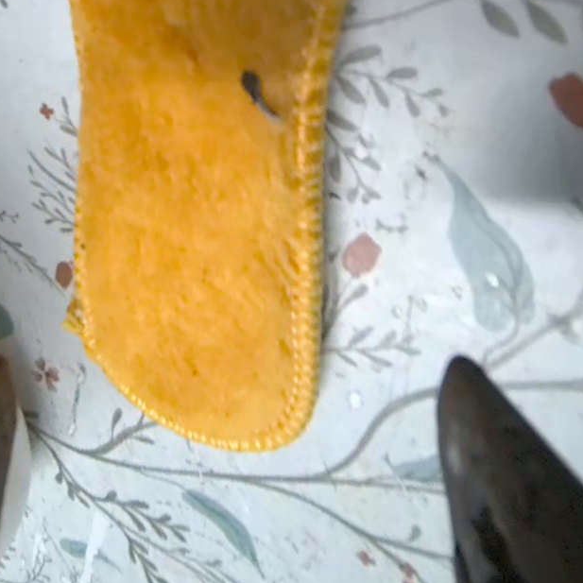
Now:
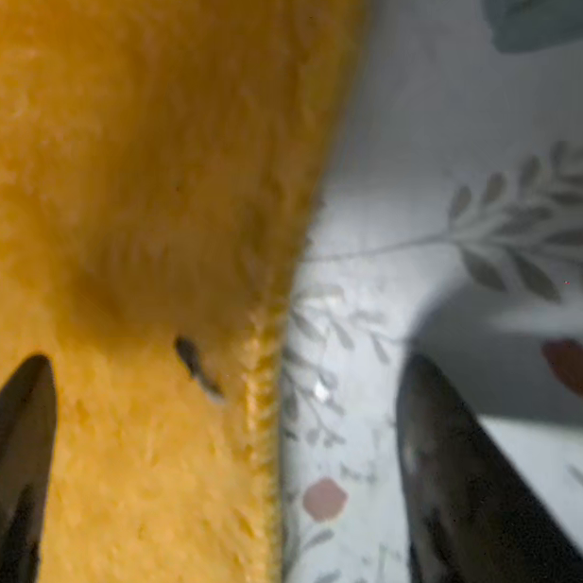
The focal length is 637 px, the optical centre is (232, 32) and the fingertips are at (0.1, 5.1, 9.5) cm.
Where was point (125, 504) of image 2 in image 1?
[192, 249]
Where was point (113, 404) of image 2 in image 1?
[188, 149]
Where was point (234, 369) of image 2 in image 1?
[288, 98]
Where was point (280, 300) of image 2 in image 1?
[328, 38]
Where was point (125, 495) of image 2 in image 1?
[193, 239]
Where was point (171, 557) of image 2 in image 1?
[229, 301]
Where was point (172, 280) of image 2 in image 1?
[241, 19]
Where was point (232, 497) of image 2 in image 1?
[283, 227]
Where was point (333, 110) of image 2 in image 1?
out of view
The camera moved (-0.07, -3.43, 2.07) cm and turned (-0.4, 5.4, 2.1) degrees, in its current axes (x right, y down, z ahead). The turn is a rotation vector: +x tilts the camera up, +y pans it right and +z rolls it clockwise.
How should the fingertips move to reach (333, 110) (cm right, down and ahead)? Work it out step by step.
In image 1: out of view, so can't triangulate
Depth ≈ 8.6 cm
Right of the camera = (x − centre x) × depth / focal length = (333 − 232) × 8.6 / 637 = 1.4 cm
Down from the camera = (y − centre y) × depth / focal length = (110 − 32) × 8.6 / 637 = 1.1 cm
Offset = (right, down, depth) − fingertips = (1.4, 1.1, 8.6) − (0.1, 5.1, 9.5) = (1.3, -4.0, -0.9) cm
If I closed now, would that point be between the fingertips? no
